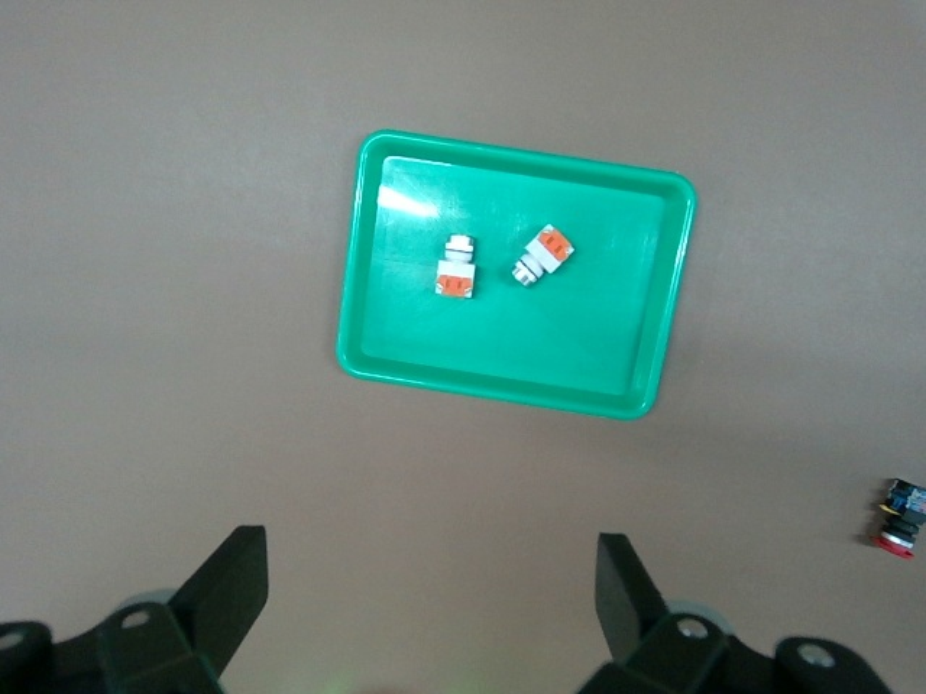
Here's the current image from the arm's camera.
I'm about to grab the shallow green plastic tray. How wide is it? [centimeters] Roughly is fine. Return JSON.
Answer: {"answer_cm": 34}
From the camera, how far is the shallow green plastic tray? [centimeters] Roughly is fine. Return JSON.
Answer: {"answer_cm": 60}
